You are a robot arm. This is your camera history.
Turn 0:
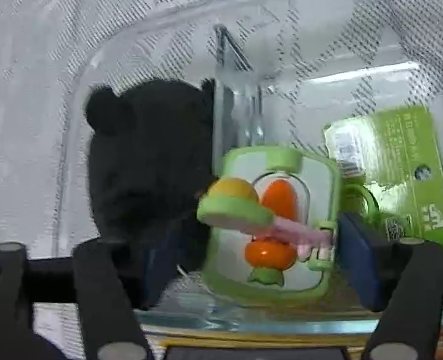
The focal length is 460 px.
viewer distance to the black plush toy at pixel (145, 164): 18 cm
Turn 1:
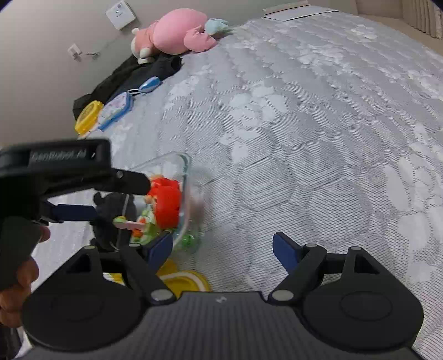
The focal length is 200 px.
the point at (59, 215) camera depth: 17 cm
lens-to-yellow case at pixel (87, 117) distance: 68 cm
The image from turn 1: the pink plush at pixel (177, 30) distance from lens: 66 cm
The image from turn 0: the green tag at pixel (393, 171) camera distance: 18 cm
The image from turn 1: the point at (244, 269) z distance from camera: 20 cm
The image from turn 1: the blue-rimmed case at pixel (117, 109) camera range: 59 cm
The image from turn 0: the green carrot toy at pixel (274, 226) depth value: 16 cm
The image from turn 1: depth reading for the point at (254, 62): 46 cm
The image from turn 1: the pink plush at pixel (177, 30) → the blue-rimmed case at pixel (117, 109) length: 43 cm
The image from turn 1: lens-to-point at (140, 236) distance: 25 cm
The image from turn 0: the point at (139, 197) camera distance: 18 cm
